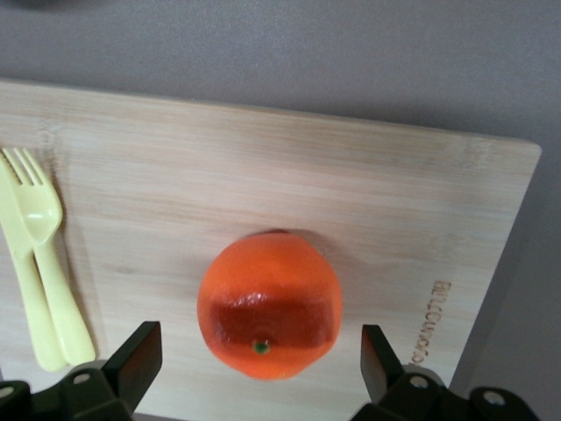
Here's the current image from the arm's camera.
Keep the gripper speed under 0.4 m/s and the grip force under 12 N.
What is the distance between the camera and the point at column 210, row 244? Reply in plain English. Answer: The point at column 210, row 244 is at a depth of 8.1 in.
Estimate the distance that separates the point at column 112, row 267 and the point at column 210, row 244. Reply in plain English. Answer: distance from the point at column 112, row 267 to the point at column 210, row 244 is roughly 2.7 in
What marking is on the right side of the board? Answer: Brown printed lettering
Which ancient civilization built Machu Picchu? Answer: Machu Picchu was built by the Inca.
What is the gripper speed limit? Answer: 0.4 m/s
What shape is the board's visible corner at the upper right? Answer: It is a slightly rounded corner.
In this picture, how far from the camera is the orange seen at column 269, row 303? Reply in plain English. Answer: The z-distance from the camera to the orange seen at column 269, row 303 is 6.2 in.
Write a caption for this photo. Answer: A robot gripper hovers over a wooden board holding a shiny orange fruit and pale yellow cutlery.
